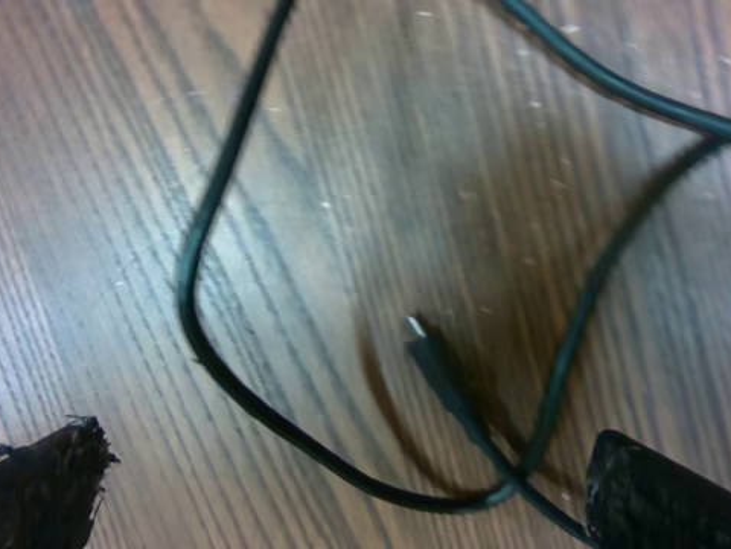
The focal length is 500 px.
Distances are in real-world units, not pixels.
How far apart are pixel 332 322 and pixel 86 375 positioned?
10.4cm

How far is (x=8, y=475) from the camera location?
2.69 inches

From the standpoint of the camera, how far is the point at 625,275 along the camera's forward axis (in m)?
0.132

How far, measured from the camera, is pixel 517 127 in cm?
13.2

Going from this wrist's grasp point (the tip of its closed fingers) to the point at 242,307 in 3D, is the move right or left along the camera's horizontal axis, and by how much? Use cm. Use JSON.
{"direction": "left", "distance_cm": 3.8}

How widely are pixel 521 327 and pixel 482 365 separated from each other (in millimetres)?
16

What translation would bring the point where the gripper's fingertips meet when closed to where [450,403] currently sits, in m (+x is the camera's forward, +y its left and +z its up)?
(0.052, -0.028, -0.004)

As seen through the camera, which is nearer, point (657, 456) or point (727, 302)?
point (657, 456)

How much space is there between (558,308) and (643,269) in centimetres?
2.3

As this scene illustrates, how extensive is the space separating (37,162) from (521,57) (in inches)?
6.59

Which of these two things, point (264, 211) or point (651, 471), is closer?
point (651, 471)

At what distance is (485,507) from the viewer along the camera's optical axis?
15.1 cm

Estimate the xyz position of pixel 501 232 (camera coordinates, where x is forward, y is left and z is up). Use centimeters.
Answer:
(13.8, -3.8, 1.2)

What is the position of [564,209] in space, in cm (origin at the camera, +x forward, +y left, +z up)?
(13.3, -5.3, 1.7)

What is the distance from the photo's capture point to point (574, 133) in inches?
5.08

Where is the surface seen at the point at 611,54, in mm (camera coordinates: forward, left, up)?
(124, -61, 55)

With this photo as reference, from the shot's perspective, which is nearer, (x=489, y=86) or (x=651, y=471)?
(x=651, y=471)

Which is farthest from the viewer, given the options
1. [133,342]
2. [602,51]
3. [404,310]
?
[133,342]

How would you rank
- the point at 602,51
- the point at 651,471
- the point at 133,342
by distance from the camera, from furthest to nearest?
the point at 133,342 > the point at 602,51 > the point at 651,471

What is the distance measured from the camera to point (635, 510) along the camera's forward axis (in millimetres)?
82

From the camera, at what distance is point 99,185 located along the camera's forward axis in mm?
169

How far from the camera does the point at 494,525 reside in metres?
0.153

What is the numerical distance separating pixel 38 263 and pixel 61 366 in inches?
1.61

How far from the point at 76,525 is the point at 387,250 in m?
0.099

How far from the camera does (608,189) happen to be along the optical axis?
129 millimetres

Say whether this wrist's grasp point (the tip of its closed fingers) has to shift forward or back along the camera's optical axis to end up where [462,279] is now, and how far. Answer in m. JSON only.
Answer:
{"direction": "forward", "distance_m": 0.048}

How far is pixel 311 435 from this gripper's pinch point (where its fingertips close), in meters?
0.074
